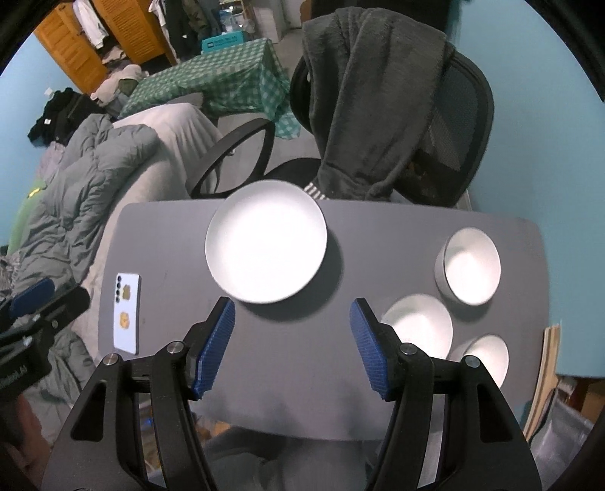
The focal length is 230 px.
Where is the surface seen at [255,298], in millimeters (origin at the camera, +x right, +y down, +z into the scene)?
(-49, 60, 281)

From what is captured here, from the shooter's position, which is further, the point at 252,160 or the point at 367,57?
the point at 252,160

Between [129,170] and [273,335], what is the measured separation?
0.83m

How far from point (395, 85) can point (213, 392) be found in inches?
22.71

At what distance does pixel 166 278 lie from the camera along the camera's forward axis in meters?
0.35

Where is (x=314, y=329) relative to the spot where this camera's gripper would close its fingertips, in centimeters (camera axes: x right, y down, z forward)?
(2.4, 6.9, 17.2)

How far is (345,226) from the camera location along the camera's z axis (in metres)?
0.33

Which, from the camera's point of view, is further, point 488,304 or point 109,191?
point 109,191

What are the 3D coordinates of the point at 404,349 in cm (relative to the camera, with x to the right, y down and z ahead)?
(4.0, 3.6, 7.4)

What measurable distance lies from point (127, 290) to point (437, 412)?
55.0cm

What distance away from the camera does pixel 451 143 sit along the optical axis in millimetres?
310

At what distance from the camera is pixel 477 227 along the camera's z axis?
0.986 ft

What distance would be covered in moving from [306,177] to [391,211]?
0.32 m

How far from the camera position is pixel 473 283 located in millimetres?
273

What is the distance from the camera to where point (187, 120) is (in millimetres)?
893

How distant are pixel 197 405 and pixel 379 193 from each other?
551mm

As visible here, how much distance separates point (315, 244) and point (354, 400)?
22.2 centimetres

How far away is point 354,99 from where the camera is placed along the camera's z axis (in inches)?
14.66

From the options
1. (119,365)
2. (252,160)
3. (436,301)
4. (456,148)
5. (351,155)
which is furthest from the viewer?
(252,160)

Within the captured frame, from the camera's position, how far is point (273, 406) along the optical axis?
10.87 inches

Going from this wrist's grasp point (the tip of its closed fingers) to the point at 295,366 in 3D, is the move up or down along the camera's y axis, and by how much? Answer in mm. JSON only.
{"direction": "down", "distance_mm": 120}

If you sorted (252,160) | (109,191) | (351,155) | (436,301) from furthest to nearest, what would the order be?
(252,160) > (109,191) > (351,155) > (436,301)

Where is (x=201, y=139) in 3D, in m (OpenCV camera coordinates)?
(-0.466, -0.547, 1.009)

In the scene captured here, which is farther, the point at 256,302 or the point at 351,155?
the point at 351,155

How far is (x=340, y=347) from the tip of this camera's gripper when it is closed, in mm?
195

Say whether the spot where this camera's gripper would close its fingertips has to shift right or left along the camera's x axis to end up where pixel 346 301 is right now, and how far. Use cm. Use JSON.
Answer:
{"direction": "right", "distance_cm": 6.7}

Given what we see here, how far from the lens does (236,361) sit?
0.987ft
